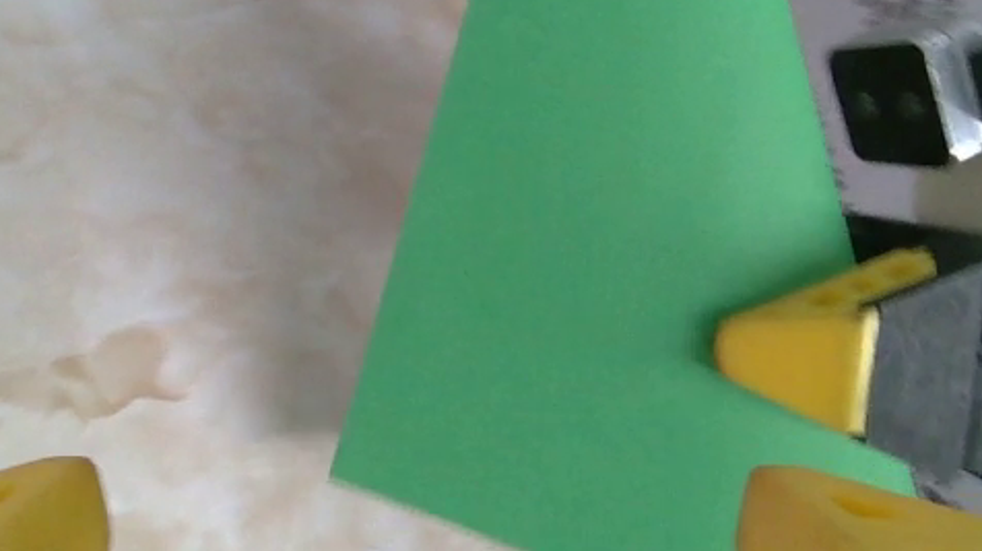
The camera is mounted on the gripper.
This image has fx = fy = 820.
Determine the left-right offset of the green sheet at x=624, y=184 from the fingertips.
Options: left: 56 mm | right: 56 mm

right: 56 mm

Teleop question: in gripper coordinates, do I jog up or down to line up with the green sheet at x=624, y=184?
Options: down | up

down

